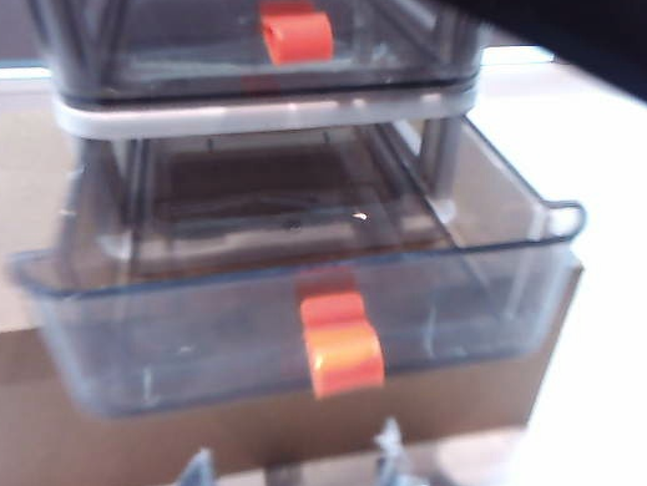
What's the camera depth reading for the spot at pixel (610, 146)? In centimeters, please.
52.7
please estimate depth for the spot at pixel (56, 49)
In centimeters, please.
16.0
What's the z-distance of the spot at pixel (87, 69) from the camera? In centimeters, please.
16.6
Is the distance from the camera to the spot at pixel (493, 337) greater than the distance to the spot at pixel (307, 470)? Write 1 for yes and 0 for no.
0
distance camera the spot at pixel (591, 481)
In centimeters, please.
23.6
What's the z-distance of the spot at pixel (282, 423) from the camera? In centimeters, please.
22.8
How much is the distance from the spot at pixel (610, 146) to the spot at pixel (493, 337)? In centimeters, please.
44.0
